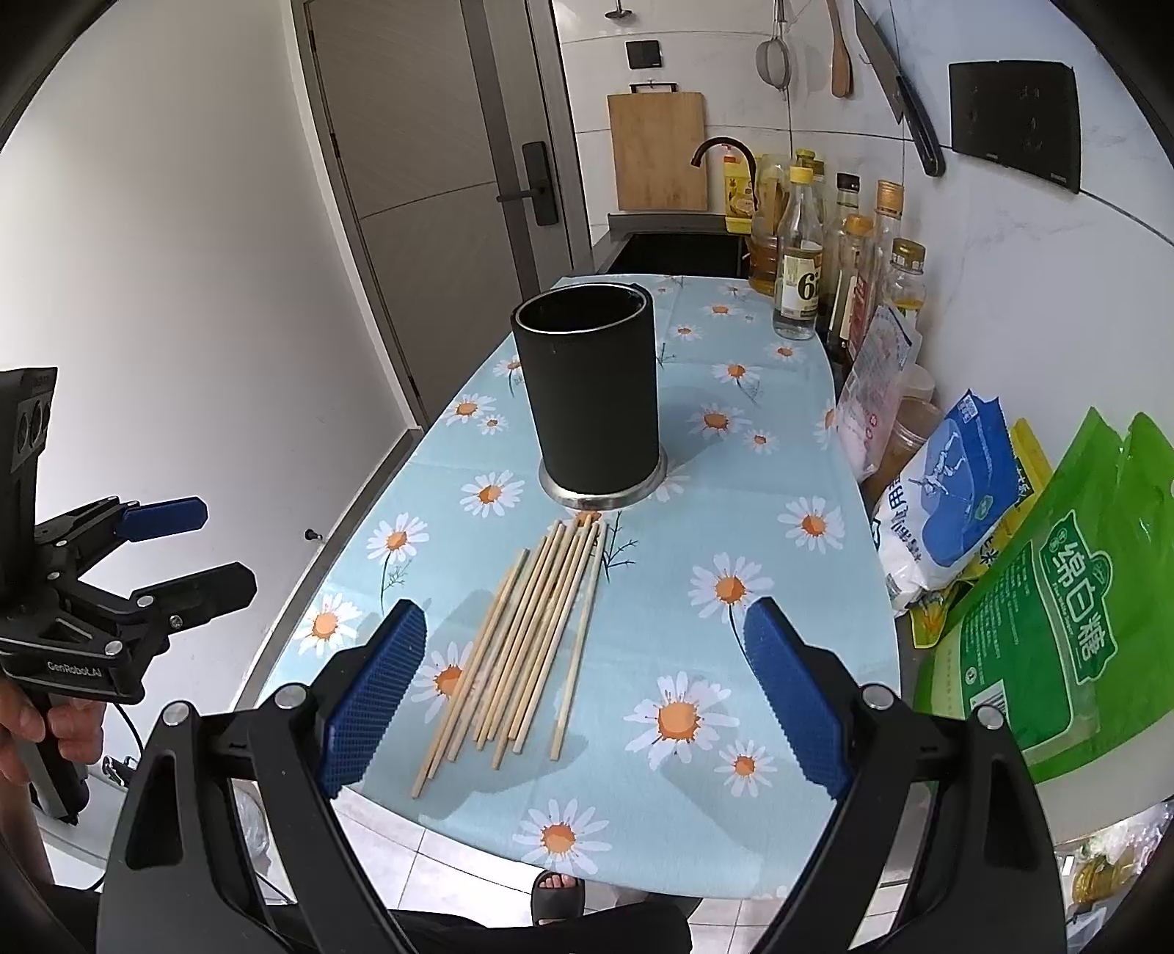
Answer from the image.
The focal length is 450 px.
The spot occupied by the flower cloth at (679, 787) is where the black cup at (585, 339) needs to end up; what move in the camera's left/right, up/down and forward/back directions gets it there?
56 mm to the right, 276 mm down and 68 mm back
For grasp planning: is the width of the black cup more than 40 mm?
yes
